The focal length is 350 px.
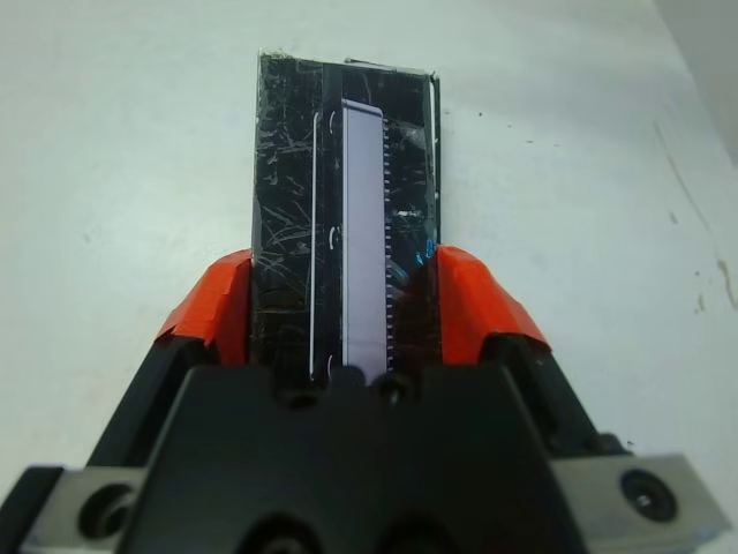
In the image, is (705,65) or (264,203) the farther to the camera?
(705,65)

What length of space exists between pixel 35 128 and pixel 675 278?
0.331 meters

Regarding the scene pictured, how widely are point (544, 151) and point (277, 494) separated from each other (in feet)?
0.747

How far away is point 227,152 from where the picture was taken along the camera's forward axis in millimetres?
175

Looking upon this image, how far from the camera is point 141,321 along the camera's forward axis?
0.136 metres

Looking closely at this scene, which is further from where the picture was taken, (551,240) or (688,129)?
(688,129)

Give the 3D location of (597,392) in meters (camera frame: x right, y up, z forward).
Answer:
(0.106, -0.044, 0.146)

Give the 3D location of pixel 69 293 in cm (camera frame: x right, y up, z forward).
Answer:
(-11.0, -0.2, 13.7)

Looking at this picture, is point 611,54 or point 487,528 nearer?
point 487,528

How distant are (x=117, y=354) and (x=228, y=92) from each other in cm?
14.9

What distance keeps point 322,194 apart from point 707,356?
0.194m

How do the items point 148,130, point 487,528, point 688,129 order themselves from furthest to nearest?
point 688,129
point 148,130
point 487,528

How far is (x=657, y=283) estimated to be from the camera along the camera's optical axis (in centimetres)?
17.3

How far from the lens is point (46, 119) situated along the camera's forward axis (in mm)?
171

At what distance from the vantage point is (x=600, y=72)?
9.57 inches

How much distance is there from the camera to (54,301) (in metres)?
0.135

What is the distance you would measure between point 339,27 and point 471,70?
0.091 metres

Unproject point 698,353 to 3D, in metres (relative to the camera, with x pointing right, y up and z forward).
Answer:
(0.165, -0.030, 0.159)

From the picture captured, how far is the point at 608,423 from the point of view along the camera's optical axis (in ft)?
0.464

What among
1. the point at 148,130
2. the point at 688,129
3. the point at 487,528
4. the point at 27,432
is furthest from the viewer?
the point at 688,129

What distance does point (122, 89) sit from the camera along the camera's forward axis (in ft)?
0.604

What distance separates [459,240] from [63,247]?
6.93 inches

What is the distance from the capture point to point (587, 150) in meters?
0.207
